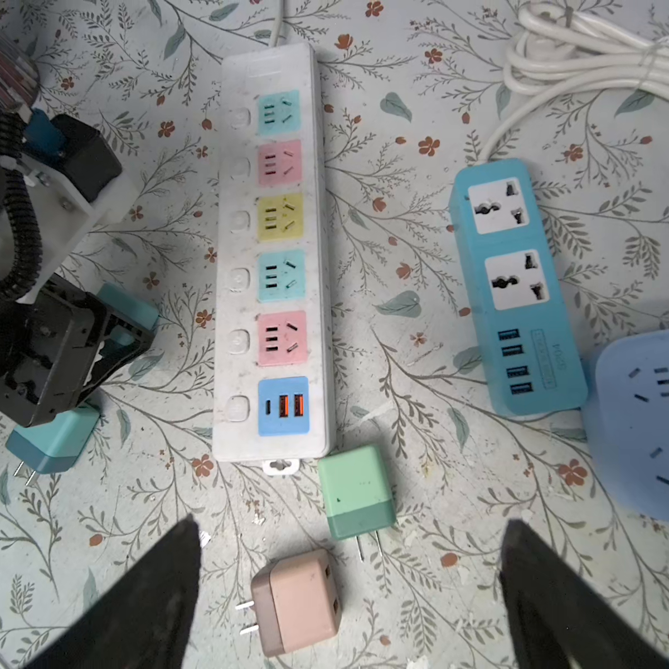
Which way should the camera turn, right or left, for the blue power strip located at (536,379) to still be visible after whatever is at the centre of the current view has left the frame?
Right.
To approach the blue power strip located at (536,379), should a gripper at the image's centre head left or right in the picture?
Right.
